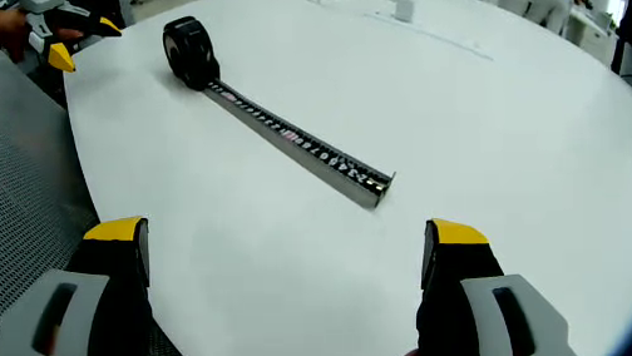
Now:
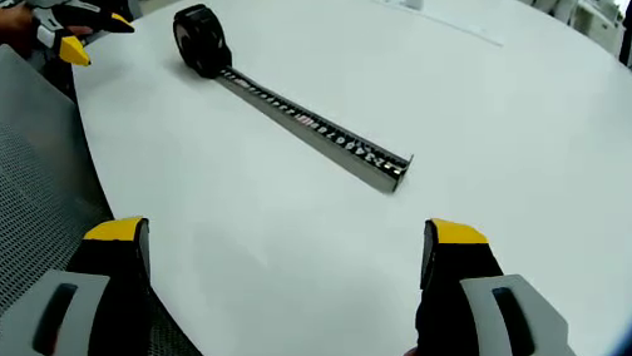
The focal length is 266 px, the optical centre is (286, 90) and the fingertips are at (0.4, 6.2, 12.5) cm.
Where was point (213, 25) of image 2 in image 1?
[202, 38]
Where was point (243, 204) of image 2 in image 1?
[228, 216]
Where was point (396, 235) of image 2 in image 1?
[380, 247]
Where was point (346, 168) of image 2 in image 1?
[329, 183]
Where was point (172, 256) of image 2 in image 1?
[163, 263]
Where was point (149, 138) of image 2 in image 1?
[137, 147]
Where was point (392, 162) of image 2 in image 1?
[375, 178]
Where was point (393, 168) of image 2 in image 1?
[375, 184]
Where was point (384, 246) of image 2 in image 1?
[366, 259]
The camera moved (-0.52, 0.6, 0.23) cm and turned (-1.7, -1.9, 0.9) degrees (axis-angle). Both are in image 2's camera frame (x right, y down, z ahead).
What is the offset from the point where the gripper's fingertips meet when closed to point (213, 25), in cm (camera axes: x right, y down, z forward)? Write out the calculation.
In image 1: (202, 38)
Lens distortion: small
Corrected for the turn = (202, 38) rotated by (1.7, 1.9, -0.9) degrees = (210, 32)
Shift in y = 32 - 25 = 7 px, too small to triangulate
Estimated depth: about 31.0 cm
Right of the camera: about -8.9 cm
Down from the camera: about -8.0 cm
From the fingertips = (right, down, depth) - fingertips = (-8.9, -8.0, 31.0) - (0.4, 6.2, 12.5) = (-9.3, -14.2, 18.5) cm
Between the fingers? no
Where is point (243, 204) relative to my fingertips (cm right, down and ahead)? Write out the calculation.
In image 1: (228, 216)
Lens distortion: too large to triangulate
Estimated depth: about 17.9 cm
Right of the camera: about -3.1 cm
Down from the camera: about 8.3 cm
From the fingertips = (right, down, depth) - fingertips = (-3.1, 8.3, 17.9) - (0.4, 6.2, 12.5) = (-3.5, 2.1, 5.4) cm
Between the fingers? no
